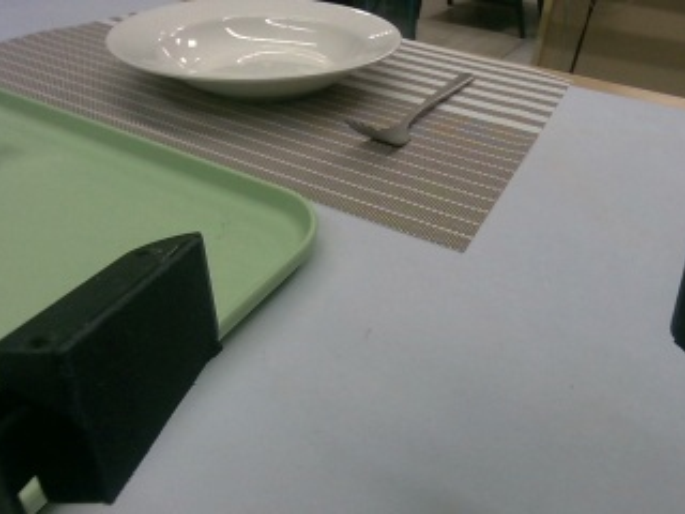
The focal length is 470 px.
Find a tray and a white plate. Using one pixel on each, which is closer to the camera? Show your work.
Tray: pixel (75, 191), depth ≈ 23.6 cm
White plate: pixel (249, 48), depth ≈ 40.4 cm
Depths: 23.6 < 40.4
Closer to the camera: tray
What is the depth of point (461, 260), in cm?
21.9
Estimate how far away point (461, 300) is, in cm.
19.9
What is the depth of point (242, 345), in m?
0.175
